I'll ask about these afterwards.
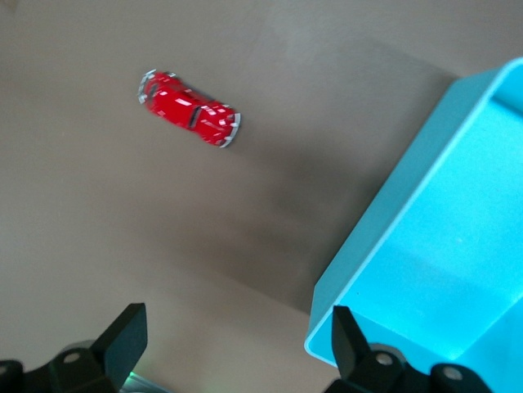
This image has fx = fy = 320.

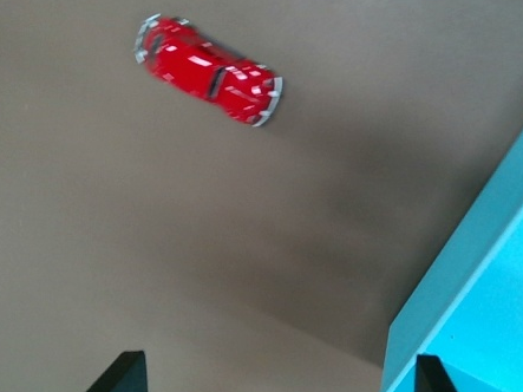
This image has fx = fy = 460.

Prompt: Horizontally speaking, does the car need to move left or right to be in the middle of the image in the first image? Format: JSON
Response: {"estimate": "right"}

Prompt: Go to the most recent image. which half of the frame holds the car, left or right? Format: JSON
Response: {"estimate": "left"}

